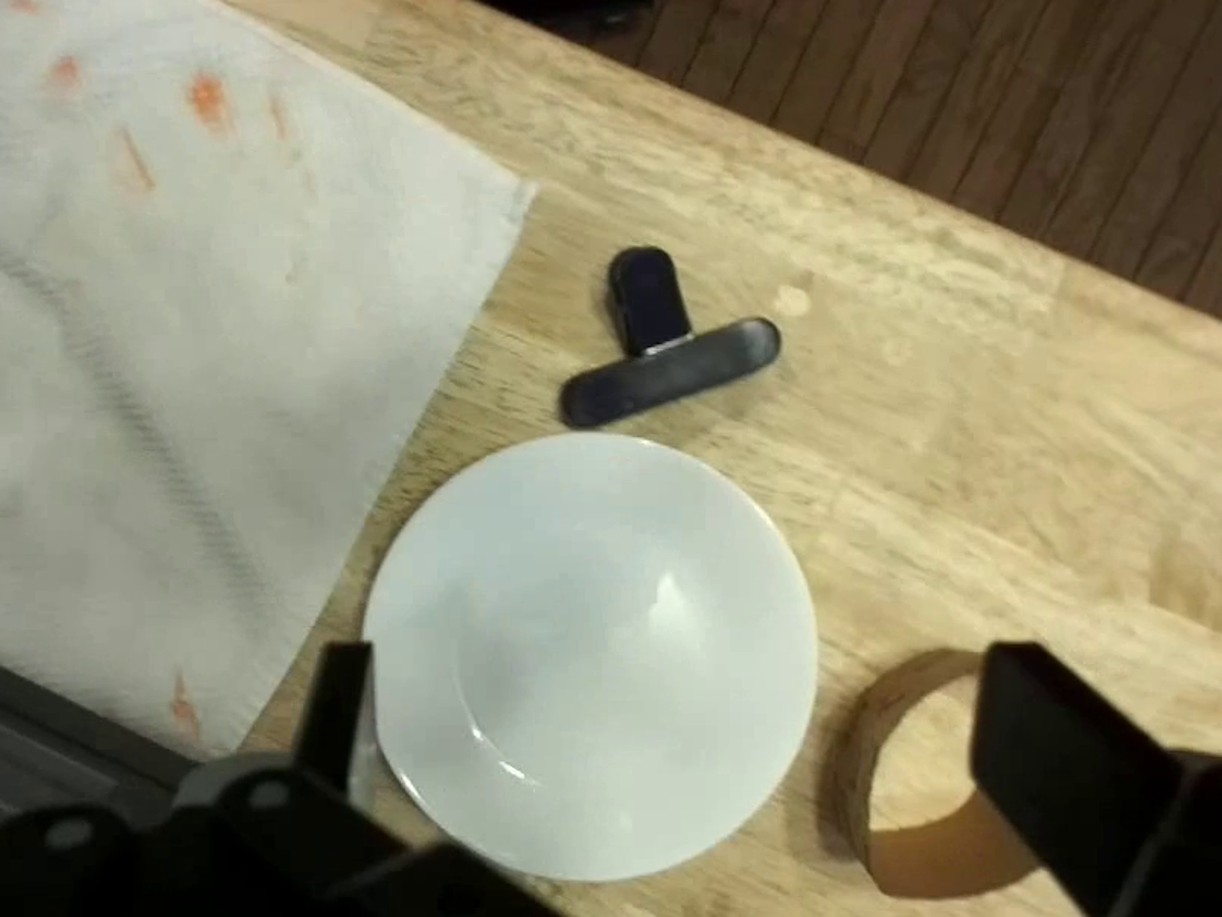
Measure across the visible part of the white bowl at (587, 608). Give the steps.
Physical size ≈ 17.0 cm
Opposite edges: (566, 436), (620, 878)
Size in pixels = √((620 − 566)² + (878 − 436)²) = 445 px
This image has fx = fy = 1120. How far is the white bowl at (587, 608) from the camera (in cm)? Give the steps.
Distance from the camera = focal length × physical size ÷ size in pixels = 1120 × 17.0 ÷ 445 = 42.8 cm
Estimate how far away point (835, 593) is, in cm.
42.9
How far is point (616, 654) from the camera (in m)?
0.431
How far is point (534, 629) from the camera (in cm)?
43.3
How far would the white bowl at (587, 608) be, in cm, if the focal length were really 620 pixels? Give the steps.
Distance from the camera = focal length × physical size ÷ size in pixels = 620 × 17.0 ÷ 445 = 23.7 cm
